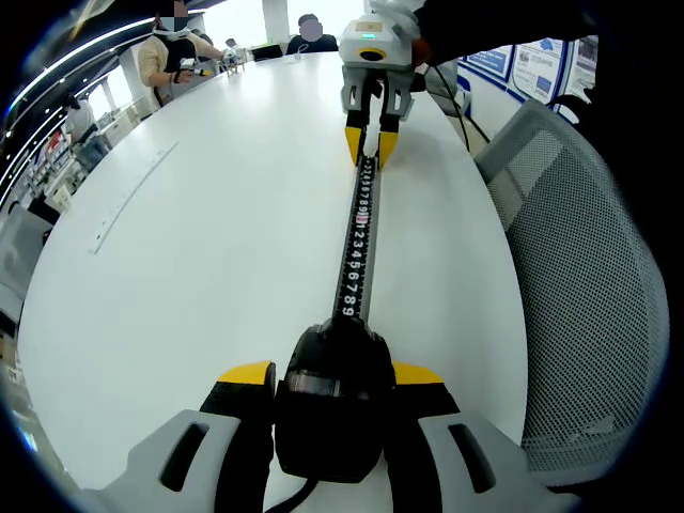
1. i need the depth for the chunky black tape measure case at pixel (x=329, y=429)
6.4 cm
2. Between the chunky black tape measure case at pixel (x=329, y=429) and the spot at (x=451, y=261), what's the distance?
18.5 cm
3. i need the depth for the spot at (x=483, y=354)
15.1 cm
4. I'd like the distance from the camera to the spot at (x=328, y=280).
19.0 cm
